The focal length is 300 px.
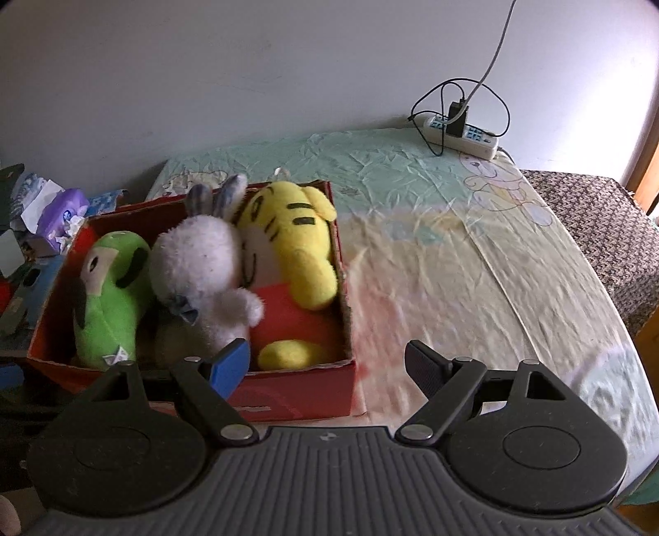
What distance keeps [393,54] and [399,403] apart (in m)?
0.620

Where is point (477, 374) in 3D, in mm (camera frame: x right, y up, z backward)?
(45, -32, -83)

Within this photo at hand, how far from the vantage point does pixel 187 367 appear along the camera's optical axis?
88 mm

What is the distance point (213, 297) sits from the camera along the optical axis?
0.665 ft

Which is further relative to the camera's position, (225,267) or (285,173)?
(285,173)

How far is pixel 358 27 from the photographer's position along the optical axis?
1.507ft

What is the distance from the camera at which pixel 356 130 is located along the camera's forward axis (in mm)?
634

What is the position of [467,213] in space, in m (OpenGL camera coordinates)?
(0.216, 0.088, -0.444)

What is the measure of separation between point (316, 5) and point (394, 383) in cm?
62.6

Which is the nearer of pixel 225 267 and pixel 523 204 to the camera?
pixel 225 267

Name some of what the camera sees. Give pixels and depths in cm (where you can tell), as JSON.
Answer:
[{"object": "box", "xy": [297, 396], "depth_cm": 20.4}, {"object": "dark patterned blanket", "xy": [597, 231]}, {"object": "power strip", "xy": [461, 134], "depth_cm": 53.9}]

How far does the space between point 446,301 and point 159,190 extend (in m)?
0.535

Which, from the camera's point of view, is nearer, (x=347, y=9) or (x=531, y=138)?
(x=347, y=9)

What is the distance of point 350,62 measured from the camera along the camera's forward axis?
1.700 feet

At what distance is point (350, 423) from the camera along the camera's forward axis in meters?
0.259

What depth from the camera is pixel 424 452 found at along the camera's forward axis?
0.160ft

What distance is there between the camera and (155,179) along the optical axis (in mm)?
639

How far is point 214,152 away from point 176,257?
1.643 ft
